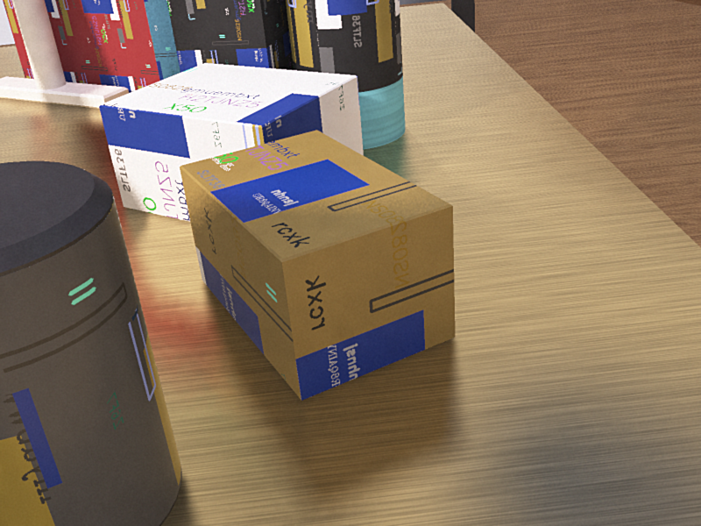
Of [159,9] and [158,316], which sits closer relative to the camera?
[158,316]

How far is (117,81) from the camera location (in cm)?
69.2

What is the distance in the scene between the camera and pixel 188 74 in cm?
48.4

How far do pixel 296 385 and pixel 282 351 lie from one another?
0.046ft

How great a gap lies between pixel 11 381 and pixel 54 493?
38 millimetres

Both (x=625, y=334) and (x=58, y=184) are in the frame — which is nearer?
(x=58, y=184)

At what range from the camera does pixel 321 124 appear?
16.86 inches

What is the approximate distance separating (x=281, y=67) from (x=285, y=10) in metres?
0.041

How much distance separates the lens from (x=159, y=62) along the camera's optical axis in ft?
2.075

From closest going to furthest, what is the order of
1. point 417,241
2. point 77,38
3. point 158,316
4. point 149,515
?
point 149,515
point 417,241
point 158,316
point 77,38

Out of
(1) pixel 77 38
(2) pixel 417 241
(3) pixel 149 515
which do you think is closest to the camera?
(3) pixel 149 515

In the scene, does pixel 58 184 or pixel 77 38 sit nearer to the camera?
pixel 58 184

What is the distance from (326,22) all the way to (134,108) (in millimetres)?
138

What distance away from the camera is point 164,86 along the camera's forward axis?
46.5cm

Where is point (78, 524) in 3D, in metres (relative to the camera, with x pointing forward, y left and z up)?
(0.215, 0.077, -0.074)

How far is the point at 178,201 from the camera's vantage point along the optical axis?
44.2 cm

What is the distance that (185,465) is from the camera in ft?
0.881

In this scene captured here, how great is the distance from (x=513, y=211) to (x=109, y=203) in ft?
0.874

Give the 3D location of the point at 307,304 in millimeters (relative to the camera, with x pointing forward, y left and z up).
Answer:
(277, 16, -15)

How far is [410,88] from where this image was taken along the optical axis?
645mm

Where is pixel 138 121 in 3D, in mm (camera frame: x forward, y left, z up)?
(429, 119, 79)

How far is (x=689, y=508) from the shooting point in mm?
234

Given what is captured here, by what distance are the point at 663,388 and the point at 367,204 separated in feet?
0.428
